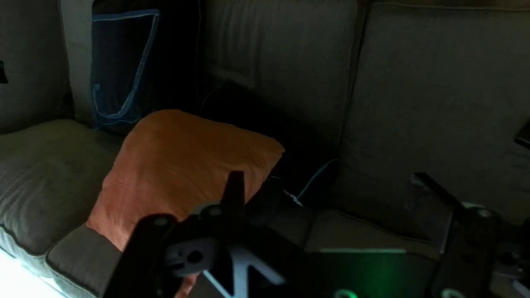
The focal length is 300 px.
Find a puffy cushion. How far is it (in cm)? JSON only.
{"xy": [178, 161], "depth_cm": 60.6}
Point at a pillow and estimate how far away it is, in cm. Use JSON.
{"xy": [124, 62], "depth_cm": 86.5}
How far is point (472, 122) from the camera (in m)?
0.680
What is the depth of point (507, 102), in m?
0.643
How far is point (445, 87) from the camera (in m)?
0.691
